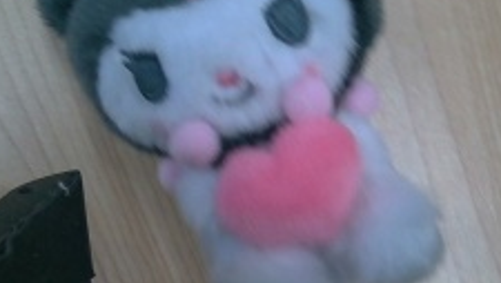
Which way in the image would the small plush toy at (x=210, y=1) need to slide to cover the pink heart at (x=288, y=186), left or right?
right
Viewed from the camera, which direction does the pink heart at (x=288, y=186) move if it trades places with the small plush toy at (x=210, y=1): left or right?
left
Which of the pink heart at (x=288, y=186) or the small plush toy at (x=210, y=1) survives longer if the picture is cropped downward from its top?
the pink heart
